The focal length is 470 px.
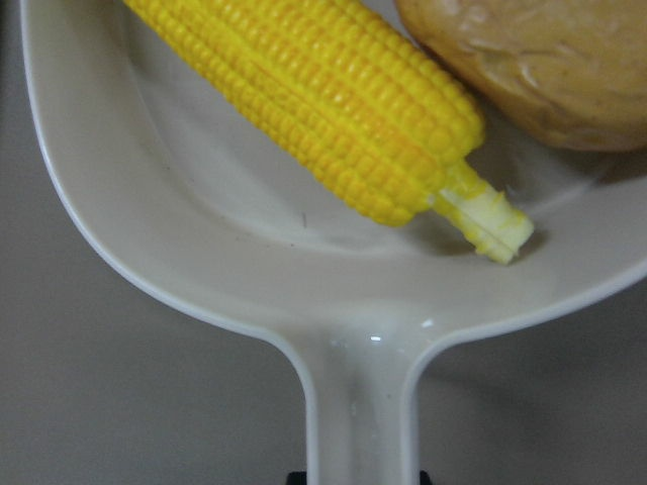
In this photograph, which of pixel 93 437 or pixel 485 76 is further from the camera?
pixel 93 437

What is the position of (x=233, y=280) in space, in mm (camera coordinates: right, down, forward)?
(-32, 13, 168)

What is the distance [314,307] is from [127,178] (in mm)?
89

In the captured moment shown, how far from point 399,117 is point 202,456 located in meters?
0.172

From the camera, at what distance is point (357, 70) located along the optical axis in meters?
0.141

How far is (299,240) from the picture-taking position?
189mm

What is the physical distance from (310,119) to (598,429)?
15.3cm

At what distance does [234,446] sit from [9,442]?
12.6 centimetres

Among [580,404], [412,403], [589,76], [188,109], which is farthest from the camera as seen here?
[188,109]

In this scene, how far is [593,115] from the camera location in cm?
12.1

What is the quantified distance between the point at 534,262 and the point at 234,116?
0.417 feet

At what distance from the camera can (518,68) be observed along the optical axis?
4.83 inches

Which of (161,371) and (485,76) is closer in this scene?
(485,76)

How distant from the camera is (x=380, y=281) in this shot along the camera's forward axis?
0.166 metres

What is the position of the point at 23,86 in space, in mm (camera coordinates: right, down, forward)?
(-140, -74, 218)

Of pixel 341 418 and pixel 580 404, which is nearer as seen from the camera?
pixel 341 418

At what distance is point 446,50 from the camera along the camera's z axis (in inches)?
5.20

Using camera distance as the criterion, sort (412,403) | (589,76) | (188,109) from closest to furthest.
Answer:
(589,76)
(412,403)
(188,109)

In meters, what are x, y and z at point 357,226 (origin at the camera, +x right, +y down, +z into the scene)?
(0.013, -0.007, 0.184)

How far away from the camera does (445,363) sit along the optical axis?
184mm

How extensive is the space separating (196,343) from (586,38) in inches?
7.09

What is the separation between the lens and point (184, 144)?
0.199 meters

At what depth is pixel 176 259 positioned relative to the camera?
16.9 cm
